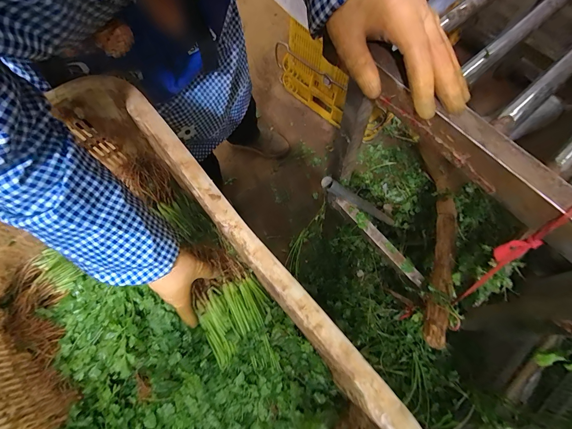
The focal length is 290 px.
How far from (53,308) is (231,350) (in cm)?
34.6

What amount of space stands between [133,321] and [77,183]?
279 millimetres

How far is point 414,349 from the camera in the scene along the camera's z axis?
30.76 inches

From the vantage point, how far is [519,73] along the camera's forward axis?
1141mm

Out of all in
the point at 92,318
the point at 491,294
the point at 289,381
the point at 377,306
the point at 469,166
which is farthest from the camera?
the point at 377,306

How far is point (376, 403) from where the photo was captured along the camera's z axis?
0.286m

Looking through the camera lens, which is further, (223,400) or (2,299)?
(2,299)

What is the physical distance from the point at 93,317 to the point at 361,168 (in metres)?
0.956

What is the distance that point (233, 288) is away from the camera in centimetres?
52.8

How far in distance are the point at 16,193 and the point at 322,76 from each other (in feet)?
3.249

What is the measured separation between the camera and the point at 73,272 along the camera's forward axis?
1.873ft

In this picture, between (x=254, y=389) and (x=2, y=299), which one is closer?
(x=254, y=389)

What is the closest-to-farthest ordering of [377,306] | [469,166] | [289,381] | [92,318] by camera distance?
[469,166], [289,381], [92,318], [377,306]

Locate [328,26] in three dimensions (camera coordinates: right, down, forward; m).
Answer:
(0.040, -0.177, 0.278)

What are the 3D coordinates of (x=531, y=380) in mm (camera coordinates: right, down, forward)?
(514, 348, 617)

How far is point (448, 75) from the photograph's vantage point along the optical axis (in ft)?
0.822

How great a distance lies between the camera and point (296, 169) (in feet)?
3.795

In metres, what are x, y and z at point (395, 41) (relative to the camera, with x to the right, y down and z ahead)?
(0.092, -0.145, 0.247)

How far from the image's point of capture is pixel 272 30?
4.798ft

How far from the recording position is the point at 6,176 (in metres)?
0.278

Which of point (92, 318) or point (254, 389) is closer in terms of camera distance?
point (254, 389)

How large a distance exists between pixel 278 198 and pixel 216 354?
689mm

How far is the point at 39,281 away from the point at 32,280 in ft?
0.043
